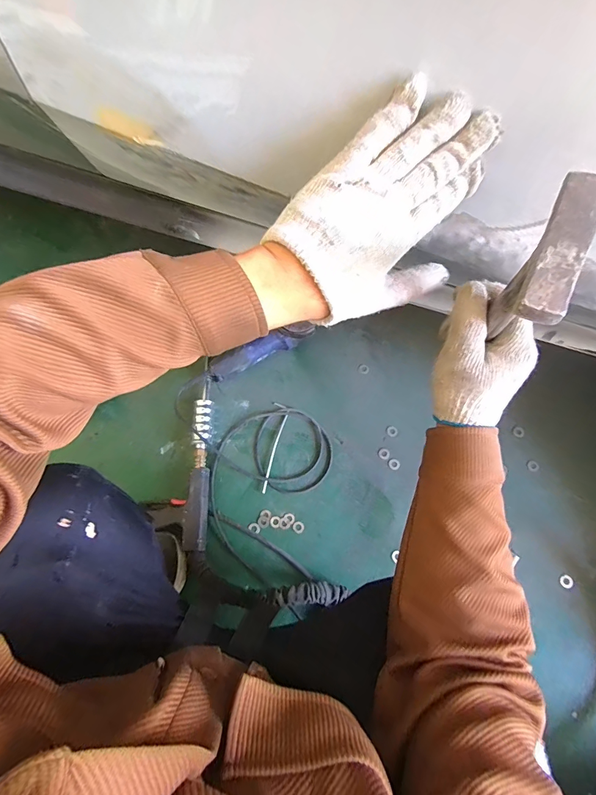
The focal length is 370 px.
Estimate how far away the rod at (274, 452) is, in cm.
83.6
